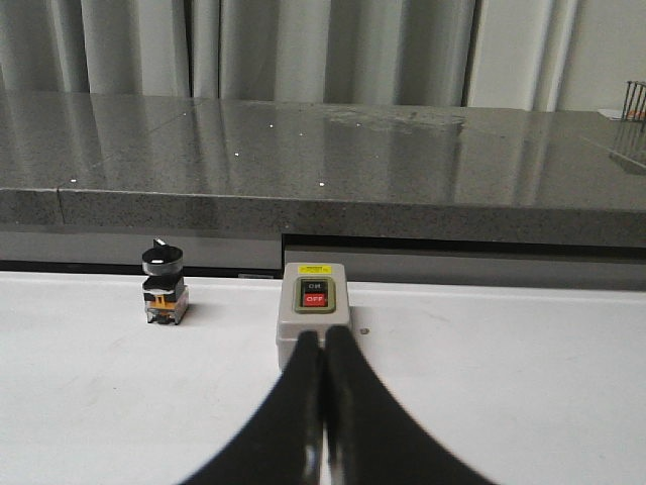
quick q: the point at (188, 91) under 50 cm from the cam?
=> no
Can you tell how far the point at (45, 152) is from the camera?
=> ~61.9 cm
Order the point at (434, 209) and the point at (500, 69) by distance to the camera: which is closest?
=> the point at (434, 209)
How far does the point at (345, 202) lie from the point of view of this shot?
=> ~49.5 cm
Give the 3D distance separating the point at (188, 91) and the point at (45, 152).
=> ~47.6 cm
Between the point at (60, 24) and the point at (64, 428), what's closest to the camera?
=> the point at (64, 428)
